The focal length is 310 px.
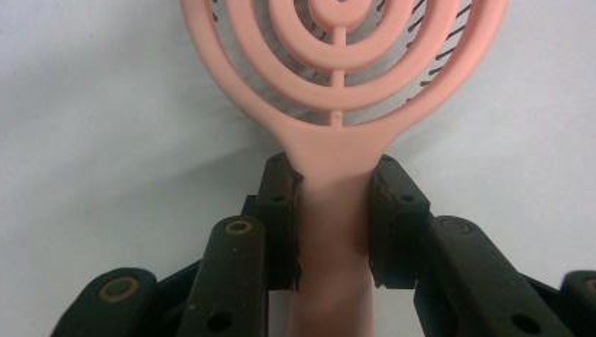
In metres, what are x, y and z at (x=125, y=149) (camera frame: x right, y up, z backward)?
(-0.062, 0.007, -0.113)

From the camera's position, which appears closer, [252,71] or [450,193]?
[252,71]

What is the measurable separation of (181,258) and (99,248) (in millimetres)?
30

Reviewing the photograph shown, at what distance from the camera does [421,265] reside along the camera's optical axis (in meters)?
0.073

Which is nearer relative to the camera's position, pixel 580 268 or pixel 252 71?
pixel 252 71

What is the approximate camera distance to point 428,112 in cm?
8.1

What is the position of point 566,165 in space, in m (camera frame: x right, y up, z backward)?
(0.104, 0.001, -0.120)

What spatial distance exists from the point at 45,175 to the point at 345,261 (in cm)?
11.0

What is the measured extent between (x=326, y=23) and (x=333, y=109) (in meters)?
0.022

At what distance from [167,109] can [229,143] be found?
25 mm

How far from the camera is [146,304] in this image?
5.5 cm

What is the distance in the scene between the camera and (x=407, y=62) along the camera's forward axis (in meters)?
0.078

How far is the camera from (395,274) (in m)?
0.076

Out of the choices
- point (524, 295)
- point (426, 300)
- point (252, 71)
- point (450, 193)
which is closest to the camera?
point (524, 295)

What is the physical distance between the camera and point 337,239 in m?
0.085

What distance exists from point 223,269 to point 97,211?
8.2 centimetres

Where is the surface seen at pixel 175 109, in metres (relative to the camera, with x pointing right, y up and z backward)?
(-0.044, 0.021, -0.113)

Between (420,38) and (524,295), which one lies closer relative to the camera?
(524,295)

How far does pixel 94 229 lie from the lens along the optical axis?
0.114 meters

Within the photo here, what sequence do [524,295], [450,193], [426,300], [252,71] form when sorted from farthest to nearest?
[450,193] > [252,71] > [426,300] > [524,295]

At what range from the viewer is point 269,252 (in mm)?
73

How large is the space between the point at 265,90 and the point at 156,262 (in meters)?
0.075

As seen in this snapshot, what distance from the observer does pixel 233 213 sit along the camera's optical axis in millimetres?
116
